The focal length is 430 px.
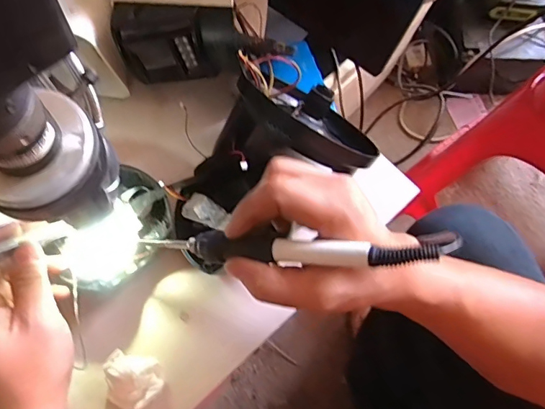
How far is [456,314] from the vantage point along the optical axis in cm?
30.7

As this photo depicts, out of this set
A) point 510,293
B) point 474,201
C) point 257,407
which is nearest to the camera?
point 510,293

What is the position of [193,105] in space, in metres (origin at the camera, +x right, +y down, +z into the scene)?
(-0.081, -0.101, 0.435)

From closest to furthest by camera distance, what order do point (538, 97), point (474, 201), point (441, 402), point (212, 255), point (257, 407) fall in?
point (212, 255)
point (441, 402)
point (538, 97)
point (257, 407)
point (474, 201)

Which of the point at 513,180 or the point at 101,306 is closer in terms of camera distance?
the point at 101,306

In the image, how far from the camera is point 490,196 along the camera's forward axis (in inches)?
36.75

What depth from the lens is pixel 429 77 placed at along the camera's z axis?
1002 mm

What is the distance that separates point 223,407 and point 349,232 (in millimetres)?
628

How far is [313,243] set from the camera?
0.26 metres

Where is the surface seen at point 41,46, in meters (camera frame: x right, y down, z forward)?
(-0.064, -0.044, 0.114)

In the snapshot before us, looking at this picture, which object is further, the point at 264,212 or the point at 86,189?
the point at 264,212

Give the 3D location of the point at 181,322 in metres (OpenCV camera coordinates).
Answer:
(-0.080, 0.103, 0.370)

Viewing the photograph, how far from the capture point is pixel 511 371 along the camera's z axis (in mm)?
344

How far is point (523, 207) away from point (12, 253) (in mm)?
940

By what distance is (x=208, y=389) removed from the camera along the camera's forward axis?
0.36 meters

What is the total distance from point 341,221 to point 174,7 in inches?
8.68

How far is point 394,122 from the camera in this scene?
964mm

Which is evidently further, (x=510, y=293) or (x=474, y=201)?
(x=474, y=201)

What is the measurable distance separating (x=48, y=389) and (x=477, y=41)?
3.184 feet

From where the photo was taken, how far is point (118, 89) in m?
0.40

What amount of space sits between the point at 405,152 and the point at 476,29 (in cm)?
28.0

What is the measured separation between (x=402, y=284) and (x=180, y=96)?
0.28m

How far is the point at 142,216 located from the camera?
35.9 cm
